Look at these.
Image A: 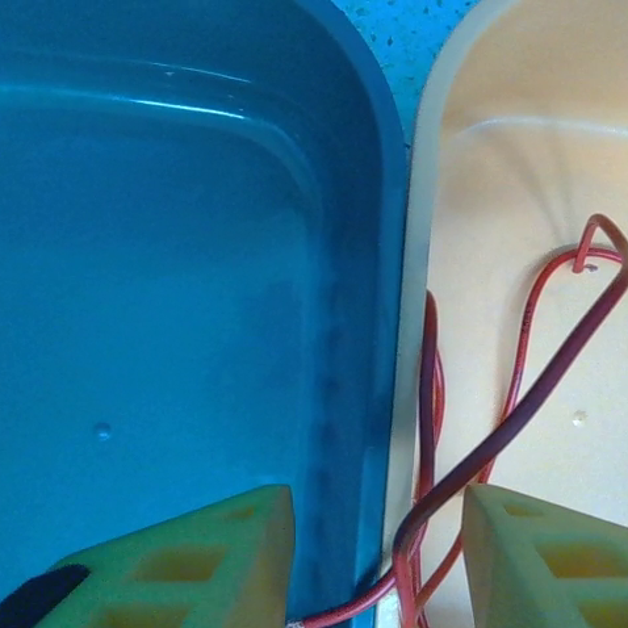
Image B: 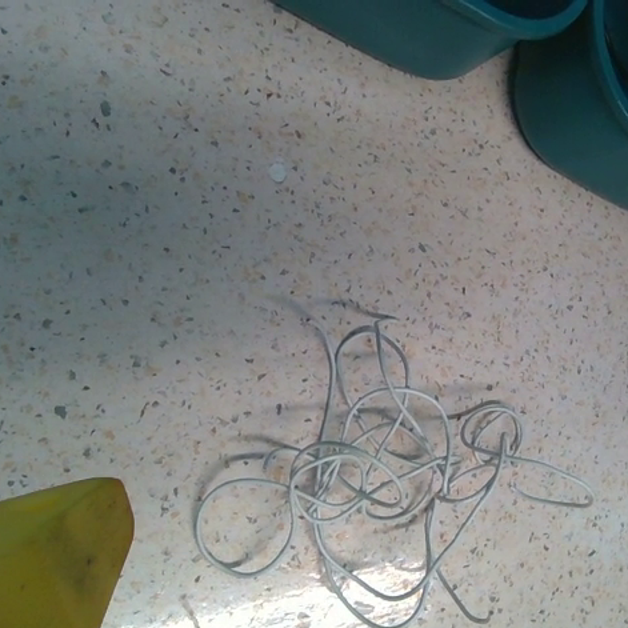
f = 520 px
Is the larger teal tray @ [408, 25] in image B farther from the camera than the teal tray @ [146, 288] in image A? yes
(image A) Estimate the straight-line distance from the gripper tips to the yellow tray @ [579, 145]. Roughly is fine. 6 inches
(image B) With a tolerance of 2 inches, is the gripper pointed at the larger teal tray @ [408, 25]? no
